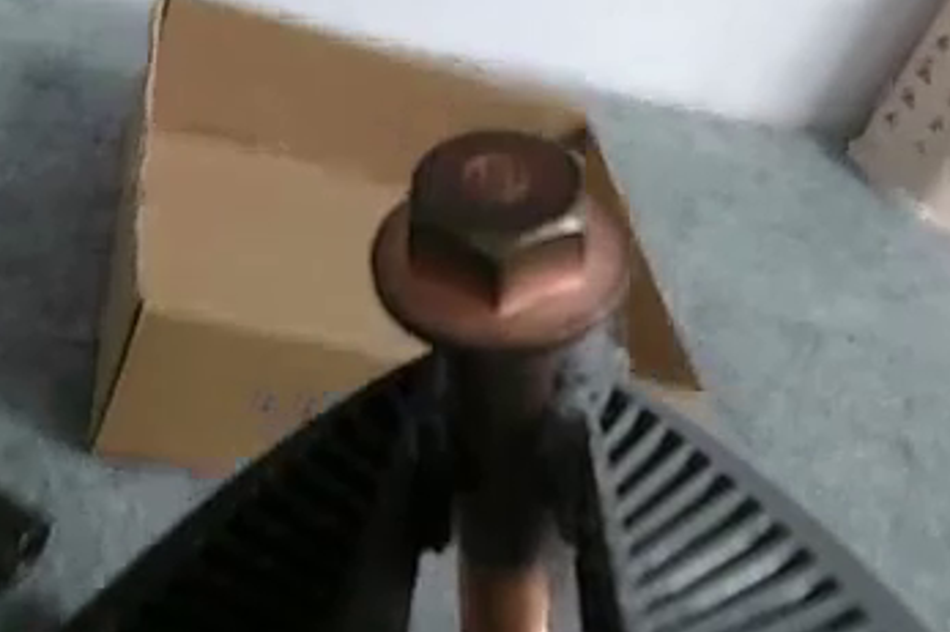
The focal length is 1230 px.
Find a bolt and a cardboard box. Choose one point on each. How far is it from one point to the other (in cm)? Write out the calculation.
Bolt: at (496, 195), depth: about 9.8 cm
Cardboard box: at (283, 132), depth: about 42.8 cm
Difference across the image: about 8.8 cm
Depth difference = 42.8 - 9.8 = 33.0 cm
Straight-line distance = sqrt(difference across the image^2 + depth difference^2) = sqrt(8.8^2 + 33.0^2) = 34.2 cm
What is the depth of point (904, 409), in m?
0.471
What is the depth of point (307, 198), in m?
0.412
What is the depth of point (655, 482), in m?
0.104
